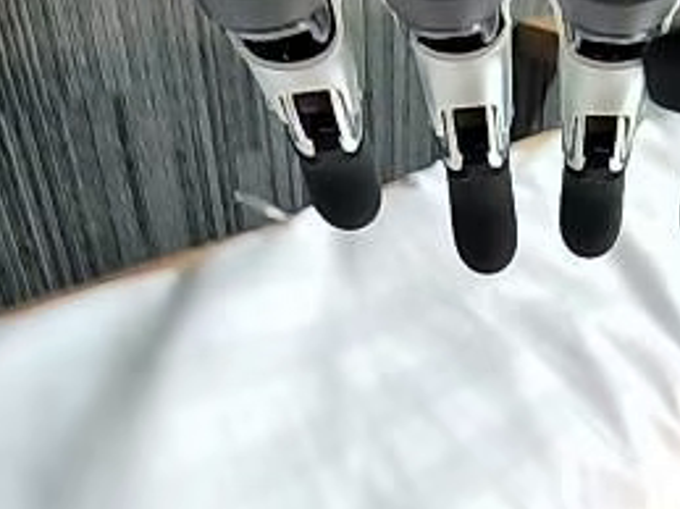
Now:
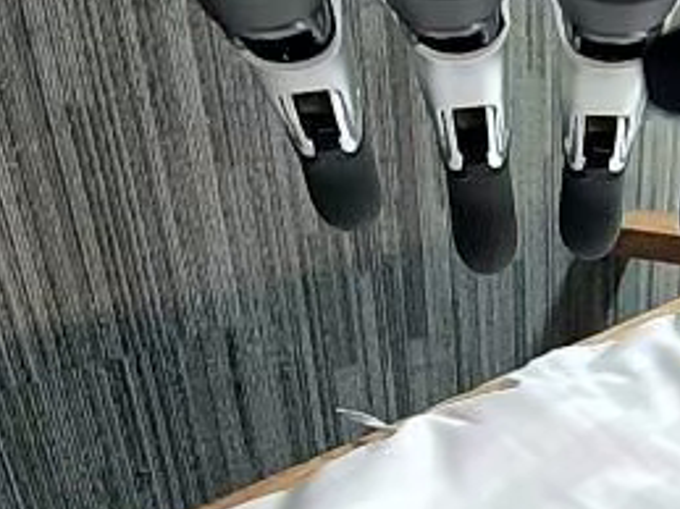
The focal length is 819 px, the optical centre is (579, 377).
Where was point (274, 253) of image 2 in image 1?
[166, 12]
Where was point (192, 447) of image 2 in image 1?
[82, 224]
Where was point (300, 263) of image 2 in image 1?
[195, 29]
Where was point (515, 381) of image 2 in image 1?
[416, 184]
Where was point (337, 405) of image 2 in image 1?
[238, 192]
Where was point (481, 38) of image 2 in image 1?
on the gripper
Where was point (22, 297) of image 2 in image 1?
out of view
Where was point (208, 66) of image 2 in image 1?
out of view
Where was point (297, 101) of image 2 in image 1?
on the gripper
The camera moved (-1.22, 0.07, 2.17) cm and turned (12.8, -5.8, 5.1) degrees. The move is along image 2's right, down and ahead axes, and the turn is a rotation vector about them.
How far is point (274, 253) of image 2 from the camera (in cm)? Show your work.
In image 1: (166, 12)
Lens distortion: small
Corrected for the turn = (166, 12) rotated by (-12.8, 5.8, -5.1) degrees = (268, 255)
Parallax in x = 268 - 274 = -6 px, too small to triangulate
Depth ≈ 74.5 cm
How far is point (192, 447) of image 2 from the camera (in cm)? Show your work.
In image 1: (82, 224)
Lens distortion: small
Corrected for the turn = (82, 224) rotated by (-12.8, 5.8, -5.1) degrees = (191, 450)
Parallax in y = 450 - 447 = 3 px, too small to triangulate
Depth ≈ 73.1 cm
